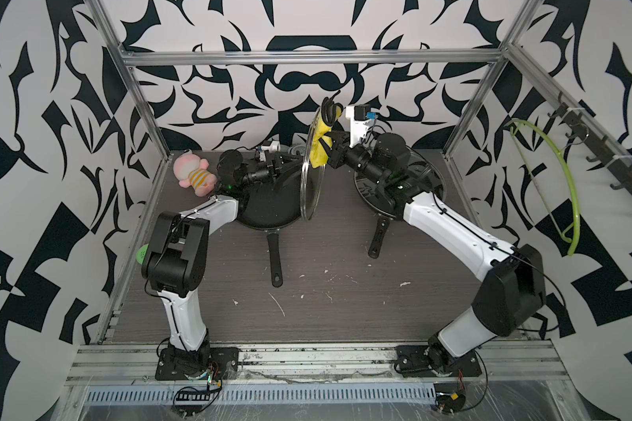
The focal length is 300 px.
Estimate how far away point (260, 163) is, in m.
0.79
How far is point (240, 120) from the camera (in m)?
1.16
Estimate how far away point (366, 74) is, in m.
1.02
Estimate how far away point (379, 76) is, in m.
1.03
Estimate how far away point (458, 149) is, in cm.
122.3
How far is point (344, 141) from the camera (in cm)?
67.2
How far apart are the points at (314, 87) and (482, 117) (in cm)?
60.8
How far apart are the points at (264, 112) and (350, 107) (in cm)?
55.7
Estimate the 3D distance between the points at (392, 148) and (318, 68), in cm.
54.4
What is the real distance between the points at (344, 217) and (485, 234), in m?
0.56
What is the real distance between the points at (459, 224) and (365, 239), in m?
0.47
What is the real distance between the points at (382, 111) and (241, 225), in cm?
67.5
